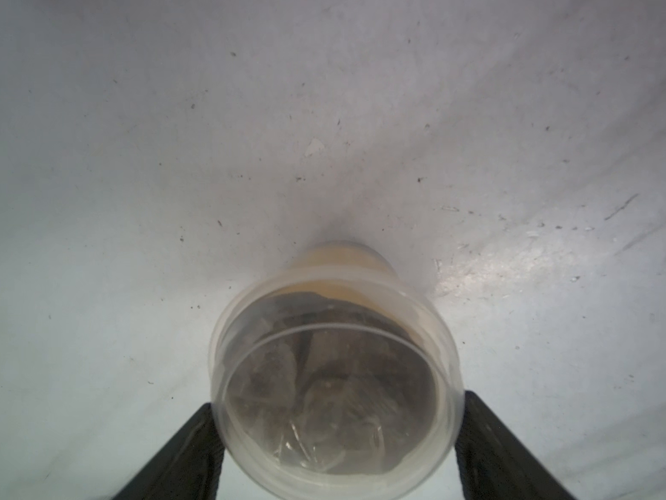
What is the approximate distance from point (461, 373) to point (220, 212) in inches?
5.53

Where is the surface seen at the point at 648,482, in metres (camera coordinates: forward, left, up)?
(0.156, -0.163, -0.113)

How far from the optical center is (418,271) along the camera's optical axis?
13.3cm

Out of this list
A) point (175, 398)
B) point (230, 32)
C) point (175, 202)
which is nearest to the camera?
point (230, 32)

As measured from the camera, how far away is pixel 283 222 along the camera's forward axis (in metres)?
0.132

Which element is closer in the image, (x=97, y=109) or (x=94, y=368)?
(x=97, y=109)

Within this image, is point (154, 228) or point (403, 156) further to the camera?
point (154, 228)

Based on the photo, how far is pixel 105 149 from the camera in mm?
132

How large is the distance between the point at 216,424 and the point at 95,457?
21.6 cm

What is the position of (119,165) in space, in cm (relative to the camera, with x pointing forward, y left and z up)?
(13.3, 10.4, 3.8)

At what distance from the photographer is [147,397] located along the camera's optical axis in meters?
0.180

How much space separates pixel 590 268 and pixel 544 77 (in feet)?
0.246

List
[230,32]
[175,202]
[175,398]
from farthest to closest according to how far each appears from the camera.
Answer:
[175,398]
[175,202]
[230,32]

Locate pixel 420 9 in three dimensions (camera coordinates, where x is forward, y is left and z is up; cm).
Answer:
(10.3, -3.1, 8.0)

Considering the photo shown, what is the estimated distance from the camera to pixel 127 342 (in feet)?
0.550

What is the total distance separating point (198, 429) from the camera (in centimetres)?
7.6

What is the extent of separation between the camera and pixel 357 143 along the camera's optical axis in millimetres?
118

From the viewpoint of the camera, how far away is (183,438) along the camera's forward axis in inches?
2.82

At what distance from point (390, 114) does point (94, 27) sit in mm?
130

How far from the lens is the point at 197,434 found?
0.075m

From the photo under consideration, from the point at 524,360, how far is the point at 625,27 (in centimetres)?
12.7

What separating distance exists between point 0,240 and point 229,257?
141 mm

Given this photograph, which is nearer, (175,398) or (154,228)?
(154,228)
